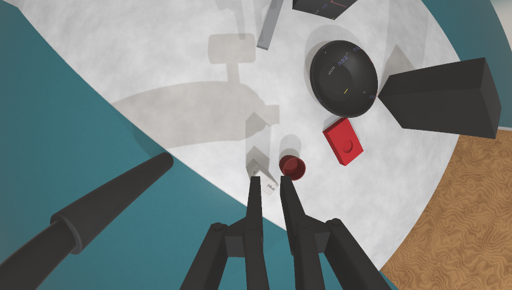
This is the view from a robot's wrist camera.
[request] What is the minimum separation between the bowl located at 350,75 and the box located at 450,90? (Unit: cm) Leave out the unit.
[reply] 2.9
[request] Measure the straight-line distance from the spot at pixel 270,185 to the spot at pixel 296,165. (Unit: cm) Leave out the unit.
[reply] 8.2
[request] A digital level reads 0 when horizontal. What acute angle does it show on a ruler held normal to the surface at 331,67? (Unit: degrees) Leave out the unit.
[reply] 90
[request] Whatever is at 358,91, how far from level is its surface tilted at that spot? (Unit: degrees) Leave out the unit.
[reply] 35
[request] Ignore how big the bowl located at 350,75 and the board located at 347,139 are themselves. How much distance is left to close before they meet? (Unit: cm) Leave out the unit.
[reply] 0.4
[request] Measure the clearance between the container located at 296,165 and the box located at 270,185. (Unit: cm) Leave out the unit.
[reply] 1.5
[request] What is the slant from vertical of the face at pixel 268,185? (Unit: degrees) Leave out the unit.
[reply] 90
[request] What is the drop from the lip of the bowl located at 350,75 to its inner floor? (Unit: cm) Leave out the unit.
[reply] 3.2
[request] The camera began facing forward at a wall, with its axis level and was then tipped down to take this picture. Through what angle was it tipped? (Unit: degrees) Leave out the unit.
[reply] 80
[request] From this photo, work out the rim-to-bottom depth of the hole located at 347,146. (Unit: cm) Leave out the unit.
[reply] 0.4
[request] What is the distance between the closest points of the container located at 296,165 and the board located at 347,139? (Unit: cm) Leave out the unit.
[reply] 5.4
